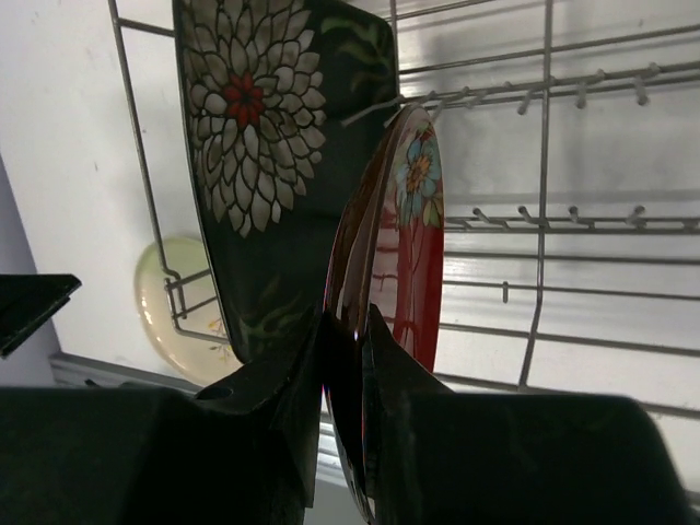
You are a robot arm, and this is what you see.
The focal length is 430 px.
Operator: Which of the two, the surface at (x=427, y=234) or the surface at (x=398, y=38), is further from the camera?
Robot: the surface at (x=398, y=38)
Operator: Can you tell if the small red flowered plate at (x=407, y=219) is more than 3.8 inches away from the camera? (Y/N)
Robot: Y
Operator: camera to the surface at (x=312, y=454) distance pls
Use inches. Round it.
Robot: 4 inches
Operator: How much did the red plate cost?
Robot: Can't tell the price from a photo.
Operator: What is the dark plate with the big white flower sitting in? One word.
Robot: Rack
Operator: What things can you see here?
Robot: A wire dish rack, a dark plate with a white flower, a red plate with a blue flower, a pale greenish plate and black gripper fingers.
